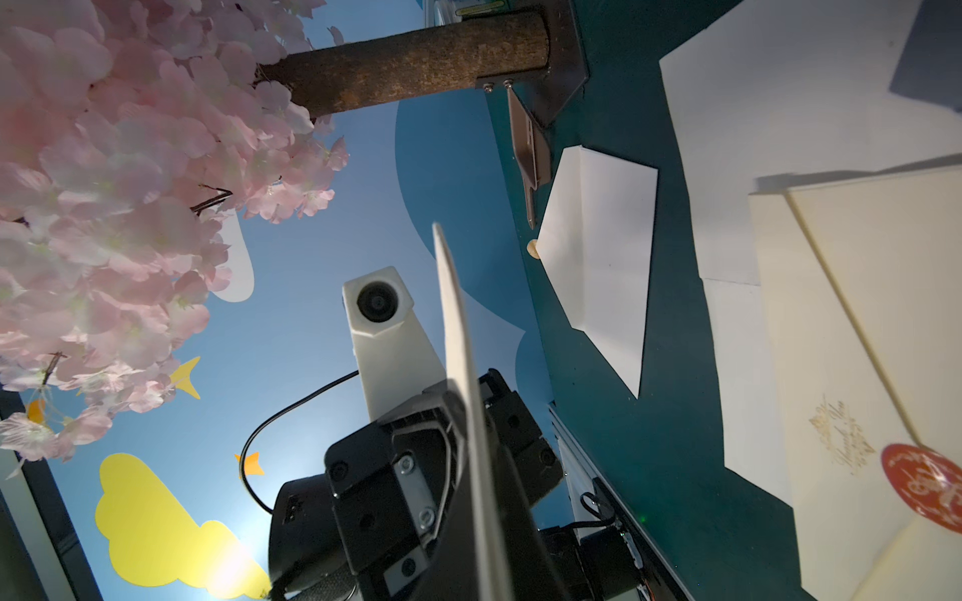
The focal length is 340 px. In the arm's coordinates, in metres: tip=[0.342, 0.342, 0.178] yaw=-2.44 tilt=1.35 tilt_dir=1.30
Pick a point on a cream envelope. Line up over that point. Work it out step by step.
Cream envelope: pixel (860, 243)
Where the gripper would land: (949, 323)
Error right in the picture ≈ -0.034 m
Error up in the picture ≈ -0.001 m
Picture right, in the arm's axes = (cos(yaw), sin(yaw)) = (cos(-2.44), sin(-2.44)) = (-0.764, -0.645)
Picture up, in the arm's axes = (-sin(yaw), cos(yaw)) = (0.645, -0.764)
Move = error right × picture right + error up × picture up = -0.034 × (-0.764, -0.645) + (-0.001) × (0.645, -0.764) = (0.025, 0.023) m
Target = tip + move = (0.342, 0.342) + (0.025, 0.023) = (0.367, 0.365) m
Length of the move = √(0.025² + 0.023²) = 0.034 m
Already lined up (within 0.02 m)? 0.034 ≥ 0.02, so no
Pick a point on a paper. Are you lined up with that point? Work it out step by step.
Paper: pixel (743, 355)
Where the gripper would land: (949, 323)
Error right in the picture ≈ -0.019 m
Error up in the picture ≈ -0.090 m
Picture right, in the arm's axes = (cos(yaw), sin(yaw)) = (cos(-2.44), sin(-2.44)) = (-0.764, -0.645)
Picture up, in the arm's axes = (-sin(yaw), cos(yaw)) = (0.645, -0.764)
Move = error right × picture right + error up × picture up = -0.019 × (-0.764, -0.645) + (-0.090) × (0.645, -0.764) = (-0.044, 0.081) m
Target = tip + move = (0.342, 0.342) + (-0.044, 0.081) = (0.298, 0.423) m
Length of the move = √((-0.044)² + 0.081²) = 0.092 m
Lined up (within 0.02 m)? 0.092 ≥ 0.02, so no
